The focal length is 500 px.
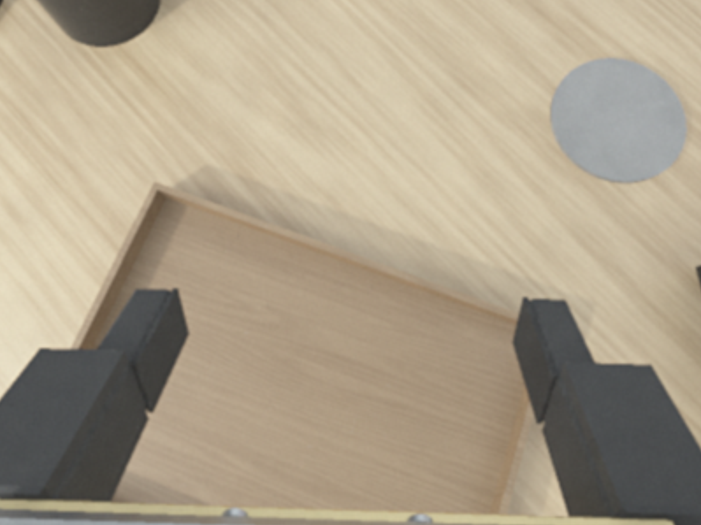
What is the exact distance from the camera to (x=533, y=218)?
36.4cm

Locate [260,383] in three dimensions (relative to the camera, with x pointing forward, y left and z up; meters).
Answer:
(0.339, 0.059, -0.080)

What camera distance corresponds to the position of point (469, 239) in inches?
14.22

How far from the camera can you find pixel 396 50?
394mm

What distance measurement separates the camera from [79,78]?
15.34 inches

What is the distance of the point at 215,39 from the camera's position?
0.396 m

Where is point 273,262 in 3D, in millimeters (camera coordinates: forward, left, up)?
(356, 54, 0)

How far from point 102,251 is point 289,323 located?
0.467 feet

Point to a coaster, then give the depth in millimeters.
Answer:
(617, 120), 376 millimeters

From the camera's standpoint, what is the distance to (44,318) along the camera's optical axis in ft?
1.154

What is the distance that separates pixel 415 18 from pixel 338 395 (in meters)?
0.299

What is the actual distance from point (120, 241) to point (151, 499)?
0.565 feet

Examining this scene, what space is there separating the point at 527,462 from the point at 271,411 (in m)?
0.171

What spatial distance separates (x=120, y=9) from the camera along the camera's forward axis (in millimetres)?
367

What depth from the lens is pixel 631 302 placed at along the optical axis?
13.81 inches

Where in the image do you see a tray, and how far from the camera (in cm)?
(313,374), 34.0 cm
